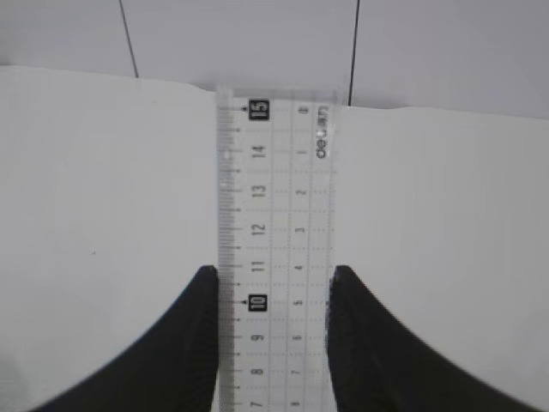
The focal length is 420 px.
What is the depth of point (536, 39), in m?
0.596
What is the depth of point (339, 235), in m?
0.439
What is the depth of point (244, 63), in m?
0.732
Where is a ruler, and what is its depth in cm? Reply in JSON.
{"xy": [275, 136], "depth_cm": 11.0}
